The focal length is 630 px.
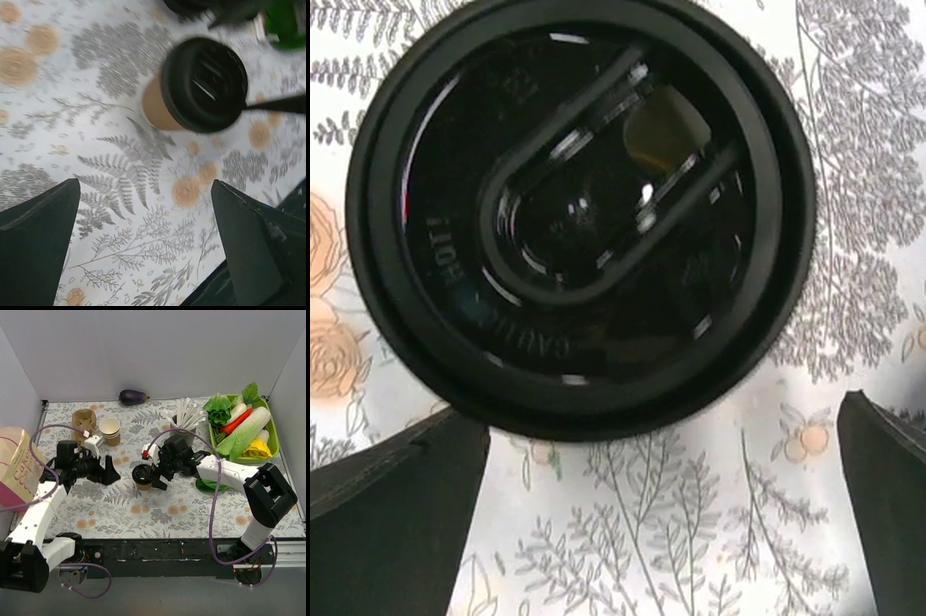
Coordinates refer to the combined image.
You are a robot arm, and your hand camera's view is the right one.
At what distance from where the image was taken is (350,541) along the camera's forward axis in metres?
0.09

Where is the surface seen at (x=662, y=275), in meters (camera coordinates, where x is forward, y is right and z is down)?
(0.112, 0.008, -0.006)

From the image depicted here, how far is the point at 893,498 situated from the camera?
0.11m

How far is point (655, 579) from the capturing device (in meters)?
0.21

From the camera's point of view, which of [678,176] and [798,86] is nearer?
[678,176]

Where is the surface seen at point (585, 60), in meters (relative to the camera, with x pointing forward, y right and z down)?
(0.116, -0.006, -0.045)

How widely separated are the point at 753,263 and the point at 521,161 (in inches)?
1.75

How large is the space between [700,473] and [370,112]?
15.2 centimetres

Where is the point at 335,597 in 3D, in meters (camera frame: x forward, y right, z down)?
(0.084, -0.037, 0.038)

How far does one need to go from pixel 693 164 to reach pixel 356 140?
61mm

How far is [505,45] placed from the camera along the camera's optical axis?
0.12m

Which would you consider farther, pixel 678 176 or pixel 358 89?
pixel 358 89

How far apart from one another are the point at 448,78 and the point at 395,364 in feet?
0.42

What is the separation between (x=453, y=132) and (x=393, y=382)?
0.422 feet

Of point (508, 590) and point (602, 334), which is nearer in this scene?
point (602, 334)

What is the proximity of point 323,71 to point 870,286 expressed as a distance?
0.20m

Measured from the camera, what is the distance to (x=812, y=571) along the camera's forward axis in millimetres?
210

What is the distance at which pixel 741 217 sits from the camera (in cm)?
11.1

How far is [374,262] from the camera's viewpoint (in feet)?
0.38

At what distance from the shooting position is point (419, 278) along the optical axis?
0.11 metres

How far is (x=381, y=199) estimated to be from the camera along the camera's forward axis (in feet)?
0.37
